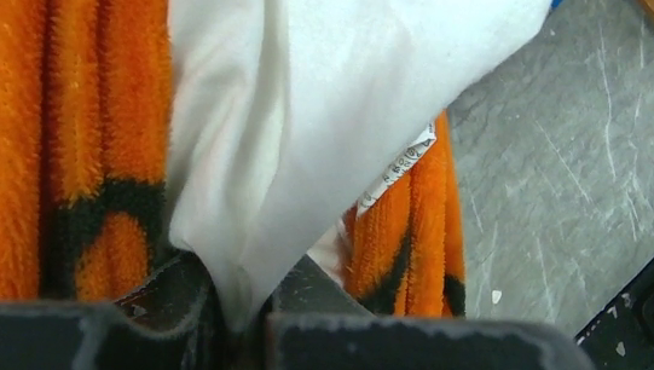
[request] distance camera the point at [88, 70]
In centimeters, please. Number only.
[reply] 10.2
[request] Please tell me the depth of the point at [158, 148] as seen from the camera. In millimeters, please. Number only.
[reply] 102
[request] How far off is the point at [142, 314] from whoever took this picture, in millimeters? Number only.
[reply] 72
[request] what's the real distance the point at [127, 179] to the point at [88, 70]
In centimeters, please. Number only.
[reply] 2.4
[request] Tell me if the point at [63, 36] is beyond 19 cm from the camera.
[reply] no
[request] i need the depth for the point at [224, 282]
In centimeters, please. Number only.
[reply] 9.4
